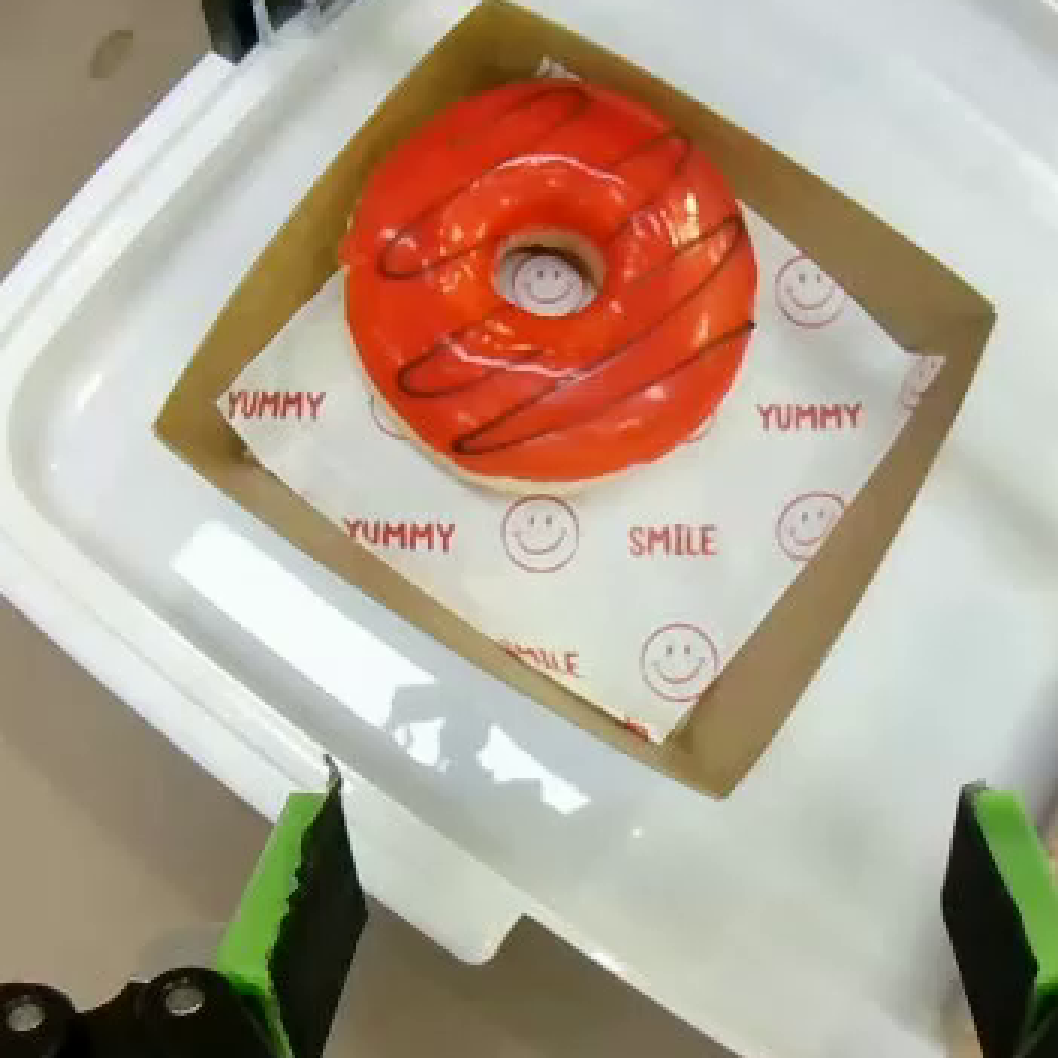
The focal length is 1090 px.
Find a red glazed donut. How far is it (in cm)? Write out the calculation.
Location: (516, 396)
Endpoints: (354, 343), (742, 222)
Apparent size = sqrt((742 - 354)^2 + (343 - 222)^2) = 406 px
Actual size ≈ 8.7 cm
Depth = focal length * actual size / apparent size = 1090 * 8.7 / 406 = 23.4 cm
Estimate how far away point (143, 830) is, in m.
0.230
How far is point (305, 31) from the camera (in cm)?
23.7
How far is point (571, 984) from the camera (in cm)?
23.8
